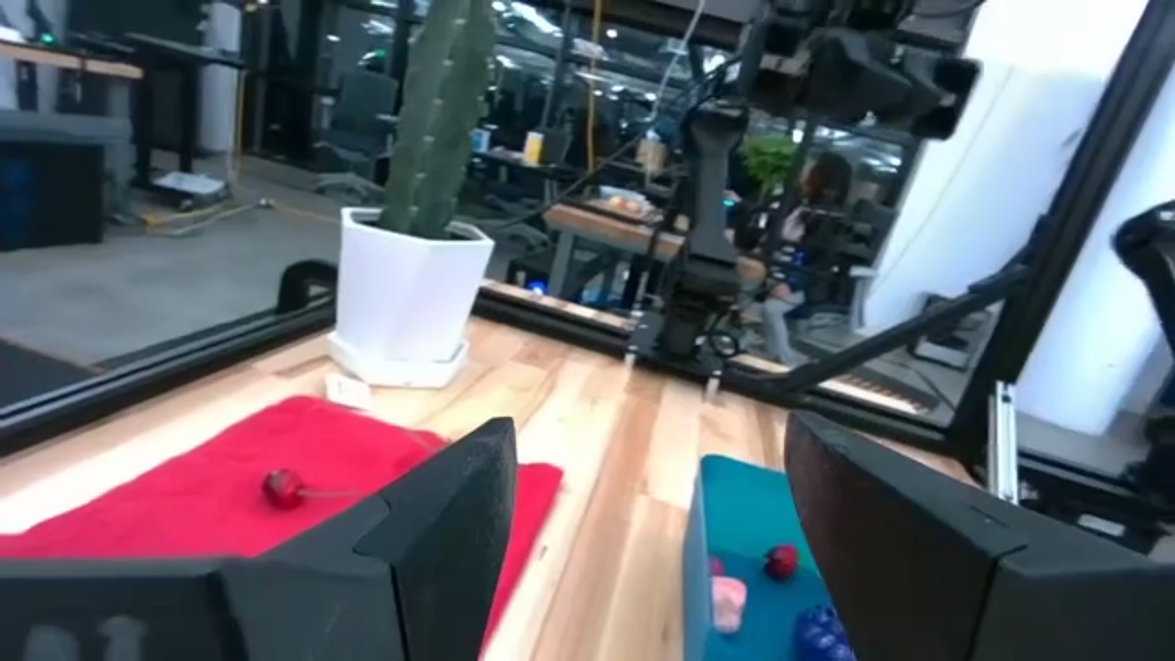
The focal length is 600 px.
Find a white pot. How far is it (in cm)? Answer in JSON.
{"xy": [410, 278], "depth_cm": 51.0}
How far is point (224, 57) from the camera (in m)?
3.70
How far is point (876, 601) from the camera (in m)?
0.08
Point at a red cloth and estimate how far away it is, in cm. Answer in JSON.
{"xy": [190, 511], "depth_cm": 33.6}
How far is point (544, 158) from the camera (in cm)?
405.5
